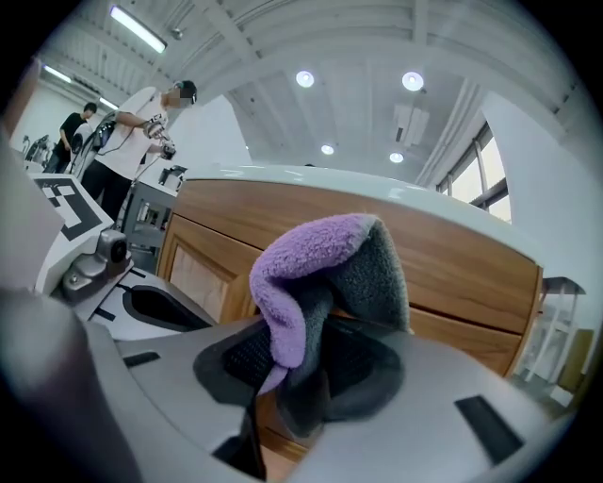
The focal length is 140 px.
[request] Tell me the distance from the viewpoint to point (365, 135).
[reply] 3.802 m
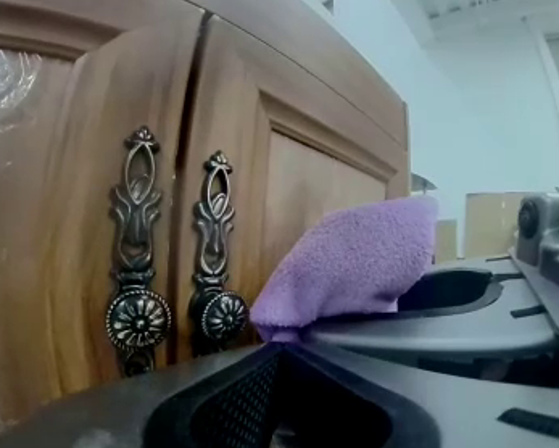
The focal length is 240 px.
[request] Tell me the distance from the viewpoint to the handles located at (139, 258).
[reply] 0.087 m
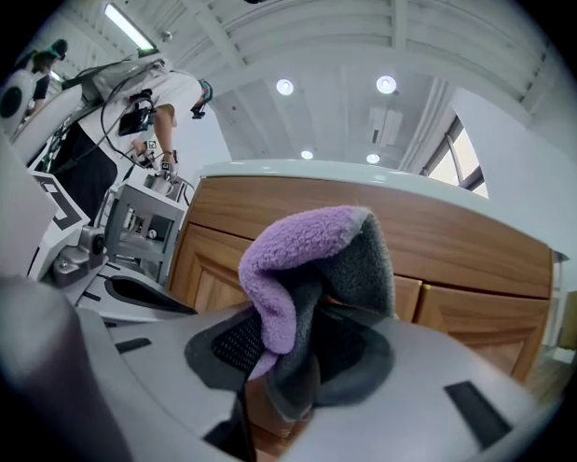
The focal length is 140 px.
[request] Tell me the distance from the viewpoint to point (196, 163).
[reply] 2.909 m
